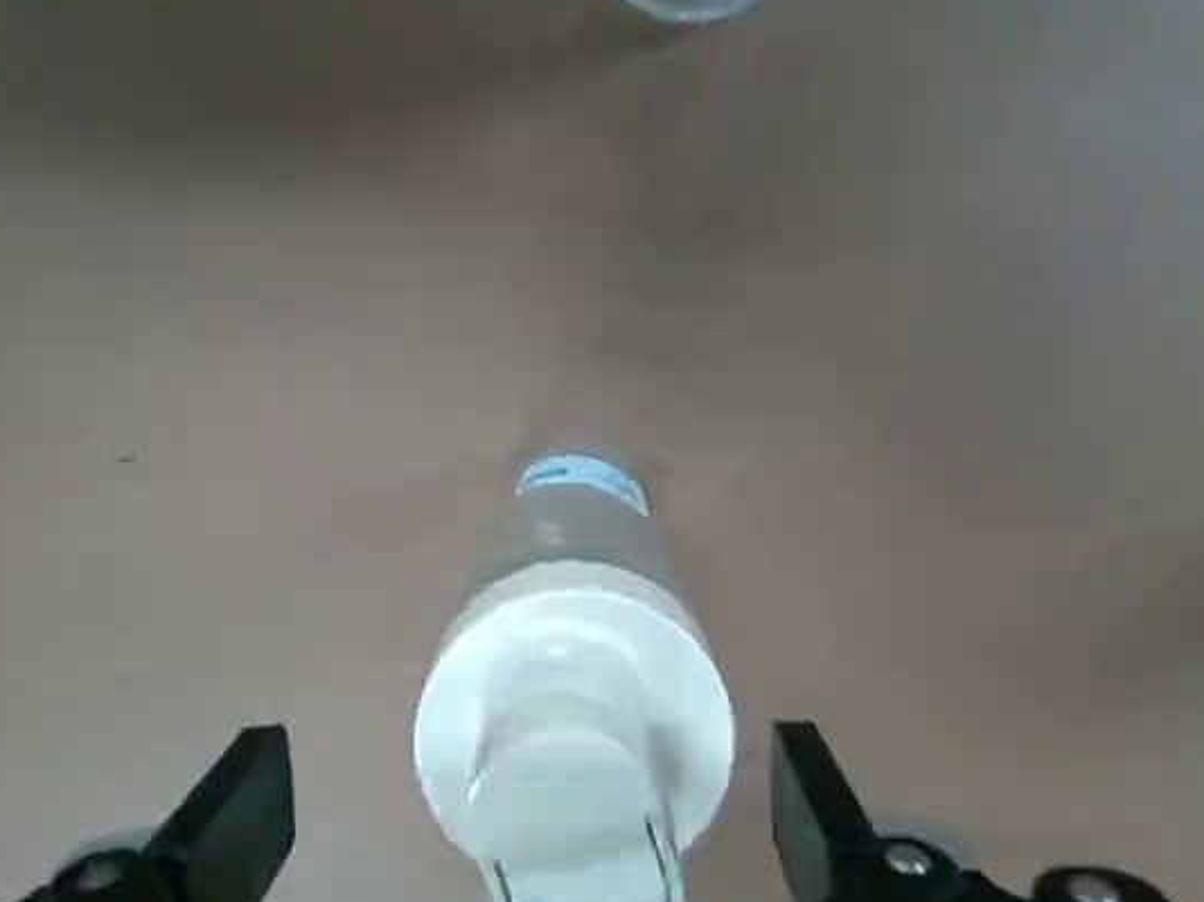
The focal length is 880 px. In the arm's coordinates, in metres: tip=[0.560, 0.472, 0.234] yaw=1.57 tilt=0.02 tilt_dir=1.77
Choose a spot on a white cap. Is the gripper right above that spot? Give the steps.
White cap: at (573, 731)
Spot straight below the gripper: (539, 735)
Offset right in the image ~ 0.006 m
Offset up in the image ~ 0.017 m
Image right, in the arm's axes = (cos(yaw), sin(yaw)) = (cos(1.57), sin(1.57)) = (0.001, 1.000)
Image up, in the arm's axes = (-sin(yaw), cos(yaw)) = (-1.000, 0.001)
Move = offset right * image right + offset up * image up = 0.006 * (0.001, 1.000) + 0.017 * (-1.000, 0.001) = (-0.017, 0.006) m
New position = tip + move = (0.560, 0.472) + (-0.017, 0.006) = (0.543, 0.478) m
Length of the move = sqrt((-0.017)**2 + 0.006**2) = 0.018 m
Lined up (within 0.02 m)? 0.018 < 0.02, so yes
